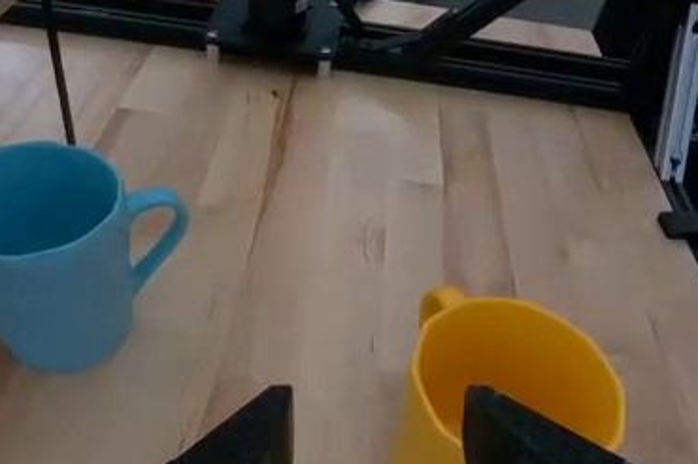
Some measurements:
If a card slides sideways across the lens and the blue mug seen at <33, 212> is still visible after the orange-rimmed mug seen at <493, 344> is hidden, which side did the card come from, right or left?
1. right 2. left

1. right

If the orange-rimmed mug seen at <493, 344> and the blue mug seen at <33, 212> were both pushed rightward across the camera's view, which of the orange-rimmed mug seen at <493, 344> or the blue mug seen at <33, 212> would be in the lead?
1. the blue mug 2. the orange-rimmed mug

2. the orange-rimmed mug

